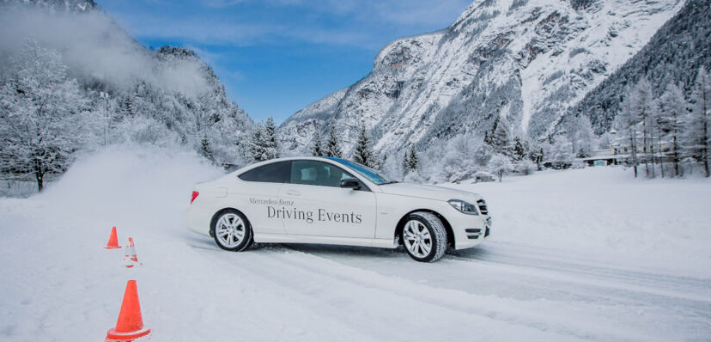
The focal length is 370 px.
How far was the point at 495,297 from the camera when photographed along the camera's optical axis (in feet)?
12.4

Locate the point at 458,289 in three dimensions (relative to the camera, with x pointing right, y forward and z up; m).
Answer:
(1.14, 4.08, -1.31)

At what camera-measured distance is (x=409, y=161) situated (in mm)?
66743

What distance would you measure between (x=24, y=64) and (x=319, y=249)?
23.6m

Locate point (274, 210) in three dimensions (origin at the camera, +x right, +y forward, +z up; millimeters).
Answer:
(-1352, 6190, -668)

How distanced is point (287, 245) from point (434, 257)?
2.93 metres

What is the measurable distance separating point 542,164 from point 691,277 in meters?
79.0

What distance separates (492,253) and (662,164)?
4532 cm

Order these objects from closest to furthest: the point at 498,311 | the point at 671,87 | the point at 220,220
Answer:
the point at 498,311 < the point at 220,220 < the point at 671,87

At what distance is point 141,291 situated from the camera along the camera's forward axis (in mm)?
3721

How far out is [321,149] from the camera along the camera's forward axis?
45.2m

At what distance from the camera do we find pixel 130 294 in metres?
2.75

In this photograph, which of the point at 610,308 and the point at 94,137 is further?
the point at 94,137

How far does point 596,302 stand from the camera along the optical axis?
3622 millimetres

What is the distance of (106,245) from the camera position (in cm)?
622

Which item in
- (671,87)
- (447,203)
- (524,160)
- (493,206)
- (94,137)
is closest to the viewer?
(447,203)

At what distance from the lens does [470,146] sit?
219 ft

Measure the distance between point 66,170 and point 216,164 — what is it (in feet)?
89.6

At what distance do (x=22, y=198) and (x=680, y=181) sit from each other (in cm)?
4762

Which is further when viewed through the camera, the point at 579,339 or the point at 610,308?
the point at 610,308

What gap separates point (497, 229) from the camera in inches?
336

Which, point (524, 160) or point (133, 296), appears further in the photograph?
point (524, 160)

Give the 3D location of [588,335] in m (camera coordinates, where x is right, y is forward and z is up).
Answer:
(1.79, 2.82, -1.26)
